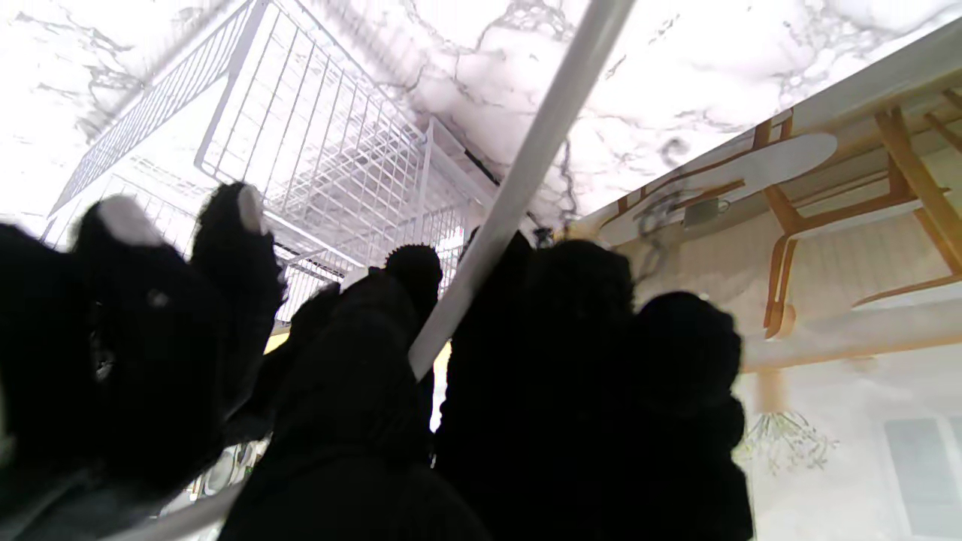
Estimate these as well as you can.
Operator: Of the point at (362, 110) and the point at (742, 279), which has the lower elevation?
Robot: The point at (362, 110)
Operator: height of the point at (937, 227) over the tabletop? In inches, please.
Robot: About 1.3 inches
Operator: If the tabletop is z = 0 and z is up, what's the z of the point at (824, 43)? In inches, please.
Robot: About 0.0 inches
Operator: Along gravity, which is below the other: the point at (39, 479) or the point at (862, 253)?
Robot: The point at (862, 253)
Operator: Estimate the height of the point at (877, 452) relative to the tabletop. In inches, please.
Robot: About 10.1 inches
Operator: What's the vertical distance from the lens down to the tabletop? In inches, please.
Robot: About 11.1 inches
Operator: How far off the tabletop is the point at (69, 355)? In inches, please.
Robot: About 10.6 inches
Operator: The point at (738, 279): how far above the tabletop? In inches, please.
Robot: About 1.2 inches
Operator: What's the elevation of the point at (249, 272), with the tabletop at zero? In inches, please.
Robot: About 9.5 inches
